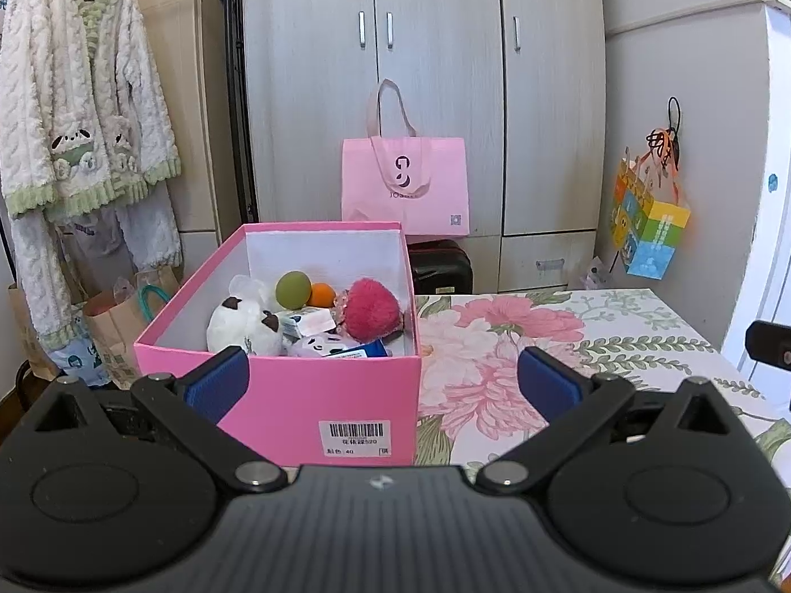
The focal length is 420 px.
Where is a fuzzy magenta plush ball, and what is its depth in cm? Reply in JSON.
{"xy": [372, 308], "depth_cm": 42.2}
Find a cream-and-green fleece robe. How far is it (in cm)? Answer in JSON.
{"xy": [80, 101], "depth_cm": 74.4}
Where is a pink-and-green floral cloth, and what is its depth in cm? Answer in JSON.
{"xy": [571, 338], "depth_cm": 45.2}
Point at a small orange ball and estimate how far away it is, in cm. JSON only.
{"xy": [321, 293], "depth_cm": 48.4}
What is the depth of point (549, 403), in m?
0.108
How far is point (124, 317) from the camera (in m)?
0.966
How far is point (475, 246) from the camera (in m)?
1.222
